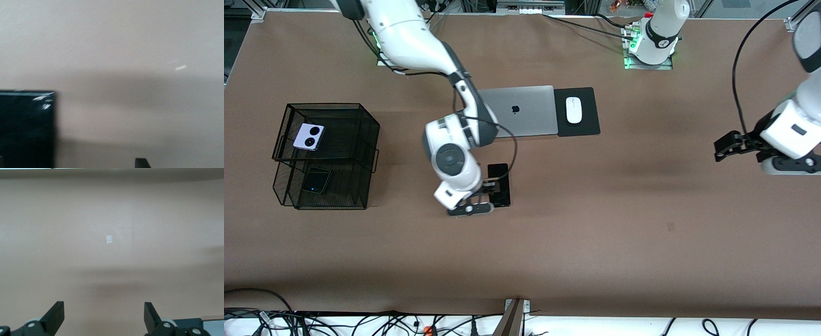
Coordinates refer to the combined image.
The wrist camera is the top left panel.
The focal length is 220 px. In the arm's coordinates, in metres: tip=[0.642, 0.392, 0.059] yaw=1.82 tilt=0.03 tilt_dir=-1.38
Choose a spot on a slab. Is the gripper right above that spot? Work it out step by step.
Slab: pixel (18, 145)
Where the gripper would land: (76, 134)
Offset right in the image ≈ -0.060 m
Offset up in the image ≈ -0.012 m
Image right, in the arm's axes = (cos(yaw), sin(yaw)) = (cos(1.82), sin(1.82)) = (-0.247, 0.969)
Image up, in the arm's axes = (-sin(yaw), cos(yaw)) = (-0.969, -0.247)
Move = offset right × image right + offset up × image up = -0.060 × (-0.247, 0.969) + (-0.012) × (-0.969, -0.247) = (0.026, -0.055) m
Target = tip + move = (0.642, 0.392) + (0.026, -0.055) = (0.668, 0.337) m
Distance to move = √(0.026² + (-0.055)²) = 0.061 m
Lined up (within 0.02 m)? 0.061 ≥ 0.02, so no
